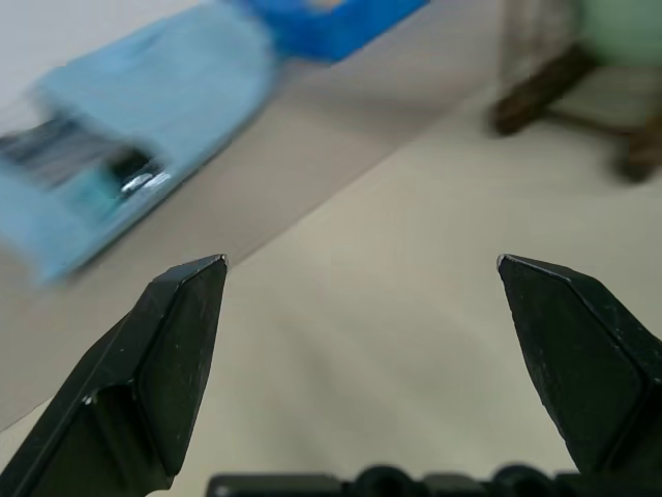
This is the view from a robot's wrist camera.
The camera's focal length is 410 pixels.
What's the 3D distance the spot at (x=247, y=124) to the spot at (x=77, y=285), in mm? Around 218 mm
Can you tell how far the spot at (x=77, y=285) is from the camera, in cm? Around 31.2 cm
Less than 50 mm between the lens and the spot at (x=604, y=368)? No
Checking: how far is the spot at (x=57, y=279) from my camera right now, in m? Around 0.286 m
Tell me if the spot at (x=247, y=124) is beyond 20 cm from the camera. Yes
